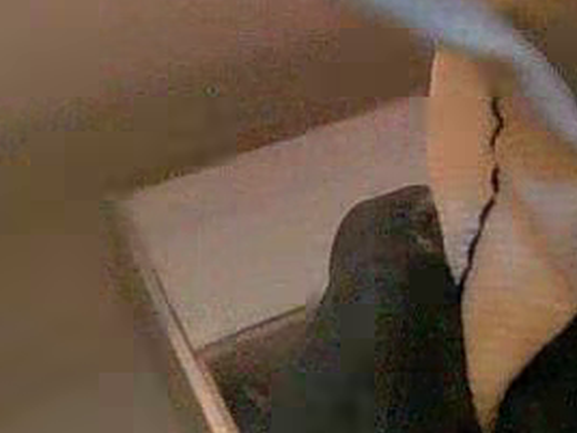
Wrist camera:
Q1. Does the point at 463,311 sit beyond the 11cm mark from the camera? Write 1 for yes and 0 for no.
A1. 0

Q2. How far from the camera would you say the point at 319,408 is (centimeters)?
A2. Its depth is about 6.2cm.

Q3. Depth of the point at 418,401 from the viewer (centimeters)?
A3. I'd say 6.0cm.

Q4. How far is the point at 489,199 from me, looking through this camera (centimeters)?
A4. Depth: 6.4cm.

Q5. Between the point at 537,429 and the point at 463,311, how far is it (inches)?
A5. Around 0.4in.

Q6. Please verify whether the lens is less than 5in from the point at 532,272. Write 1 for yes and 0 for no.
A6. 1

